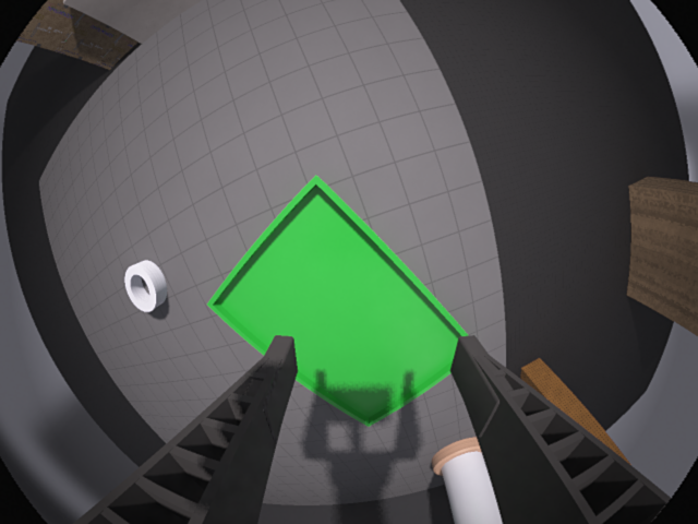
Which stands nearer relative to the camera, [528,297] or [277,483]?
[277,483]

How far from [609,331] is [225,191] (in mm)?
2547

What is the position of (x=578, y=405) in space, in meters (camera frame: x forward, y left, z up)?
(0.748, -1.215, -0.759)

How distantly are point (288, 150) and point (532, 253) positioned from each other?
1299 mm

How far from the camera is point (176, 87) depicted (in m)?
0.154

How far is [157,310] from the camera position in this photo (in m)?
0.215

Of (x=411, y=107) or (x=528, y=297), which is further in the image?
(x=528, y=297)

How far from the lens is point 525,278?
3.478ft

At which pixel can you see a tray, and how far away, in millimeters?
[339, 308], 206 millimeters

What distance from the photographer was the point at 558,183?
92.1 centimetres

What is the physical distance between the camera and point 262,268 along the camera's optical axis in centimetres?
19.7

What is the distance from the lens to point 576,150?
33.88 inches

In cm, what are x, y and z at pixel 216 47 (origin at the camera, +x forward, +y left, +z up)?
(14.5, 12.2, 19.8)

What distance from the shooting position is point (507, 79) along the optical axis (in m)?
0.793

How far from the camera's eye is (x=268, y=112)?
16.6 cm

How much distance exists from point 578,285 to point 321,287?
1.693m

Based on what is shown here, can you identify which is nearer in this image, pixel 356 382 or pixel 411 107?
pixel 411 107

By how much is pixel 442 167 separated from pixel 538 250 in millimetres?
1232
